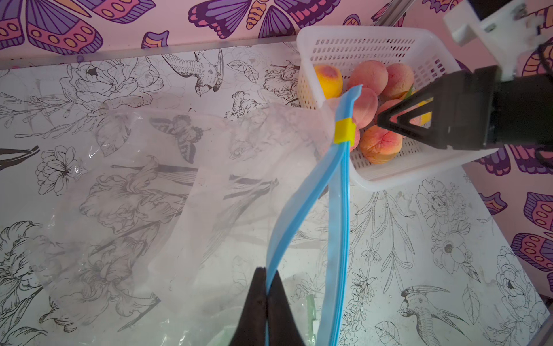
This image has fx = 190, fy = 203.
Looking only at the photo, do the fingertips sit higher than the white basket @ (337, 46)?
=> no
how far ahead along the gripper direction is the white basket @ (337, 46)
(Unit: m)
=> 0.332
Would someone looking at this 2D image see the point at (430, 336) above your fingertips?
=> no
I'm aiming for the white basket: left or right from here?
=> right
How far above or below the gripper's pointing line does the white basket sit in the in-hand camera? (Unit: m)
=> up 0.115
